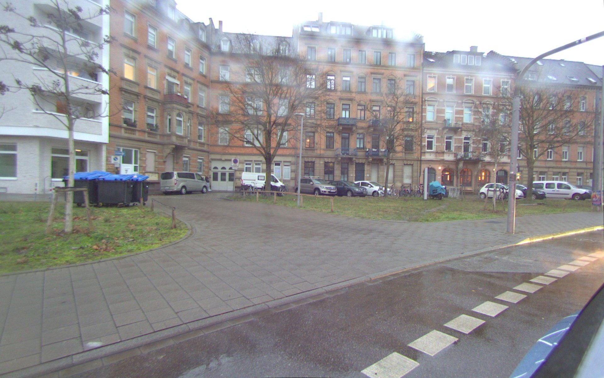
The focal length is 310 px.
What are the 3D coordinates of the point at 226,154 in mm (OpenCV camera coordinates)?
(-8538, -3508, 37053)

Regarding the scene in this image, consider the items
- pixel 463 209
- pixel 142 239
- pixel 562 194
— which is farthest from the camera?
pixel 562 194

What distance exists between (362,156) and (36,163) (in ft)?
103

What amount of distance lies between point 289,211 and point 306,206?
81.4 inches

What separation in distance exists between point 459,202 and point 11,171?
101 ft

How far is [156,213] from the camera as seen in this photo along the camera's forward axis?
1225 centimetres

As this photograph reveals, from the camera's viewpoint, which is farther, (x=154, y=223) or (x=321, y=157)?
(x=321, y=157)

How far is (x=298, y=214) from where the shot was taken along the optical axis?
12671 millimetres

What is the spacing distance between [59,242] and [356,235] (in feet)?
21.9

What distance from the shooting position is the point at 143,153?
27909 mm

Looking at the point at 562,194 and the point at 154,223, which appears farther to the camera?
the point at 562,194

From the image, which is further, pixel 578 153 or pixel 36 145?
pixel 578 153

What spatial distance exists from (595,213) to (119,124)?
32365mm

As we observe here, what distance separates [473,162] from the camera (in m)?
40.7

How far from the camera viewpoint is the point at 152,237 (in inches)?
297

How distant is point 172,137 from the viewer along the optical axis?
29.7 metres

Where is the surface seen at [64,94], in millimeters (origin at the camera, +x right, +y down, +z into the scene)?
(-4519, -1702, 6049)

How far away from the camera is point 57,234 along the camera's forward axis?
22.2 feet

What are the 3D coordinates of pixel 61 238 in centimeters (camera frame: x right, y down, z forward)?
(-501, 108, 663)

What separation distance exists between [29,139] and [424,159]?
3921 cm

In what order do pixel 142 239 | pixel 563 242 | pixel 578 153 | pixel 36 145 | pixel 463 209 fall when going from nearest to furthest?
1. pixel 142 239
2. pixel 563 242
3. pixel 463 209
4. pixel 36 145
5. pixel 578 153

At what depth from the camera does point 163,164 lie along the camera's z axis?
30.2 metres

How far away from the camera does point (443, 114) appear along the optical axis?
4016 centimetres
